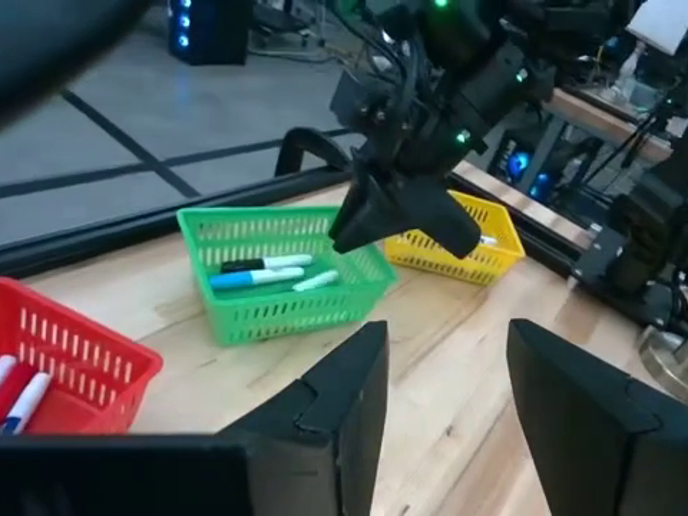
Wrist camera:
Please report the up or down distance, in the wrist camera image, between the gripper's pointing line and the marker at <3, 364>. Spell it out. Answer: Down nine centimetres.
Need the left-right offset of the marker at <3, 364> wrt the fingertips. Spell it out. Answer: Left twenty-four centimetres.
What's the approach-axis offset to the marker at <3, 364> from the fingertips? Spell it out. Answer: Thirteen centimetres.
